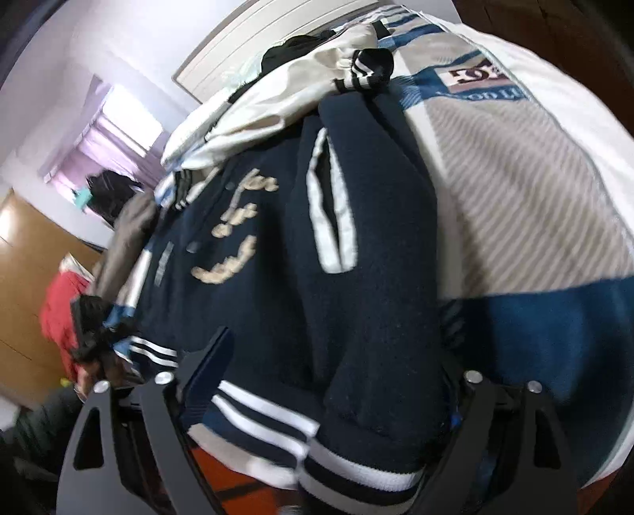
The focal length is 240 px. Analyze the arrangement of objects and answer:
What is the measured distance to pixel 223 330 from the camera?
0.10m

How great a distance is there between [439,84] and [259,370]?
1.012ft

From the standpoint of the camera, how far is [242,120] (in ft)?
0.95

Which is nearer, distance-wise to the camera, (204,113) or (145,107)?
(204,113)

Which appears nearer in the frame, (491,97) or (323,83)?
(491,97)

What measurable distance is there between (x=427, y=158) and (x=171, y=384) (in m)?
0.19

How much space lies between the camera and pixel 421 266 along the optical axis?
0.09 meters

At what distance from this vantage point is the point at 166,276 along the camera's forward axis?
11.40 inches

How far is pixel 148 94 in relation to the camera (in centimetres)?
155.2

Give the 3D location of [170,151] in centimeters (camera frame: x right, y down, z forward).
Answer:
(-95.5, -74.0, 122.7)

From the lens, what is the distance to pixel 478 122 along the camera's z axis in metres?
0.13

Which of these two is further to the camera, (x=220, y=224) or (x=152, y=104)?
(x=152, y=104)

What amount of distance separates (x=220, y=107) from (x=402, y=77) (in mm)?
1296

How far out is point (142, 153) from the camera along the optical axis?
3311 millimetres

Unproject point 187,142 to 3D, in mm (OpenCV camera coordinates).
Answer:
(-817, -772, 1206)

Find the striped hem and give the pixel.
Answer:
(277,428)

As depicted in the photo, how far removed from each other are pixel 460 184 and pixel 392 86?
0.592 ft

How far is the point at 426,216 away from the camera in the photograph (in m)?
0.10
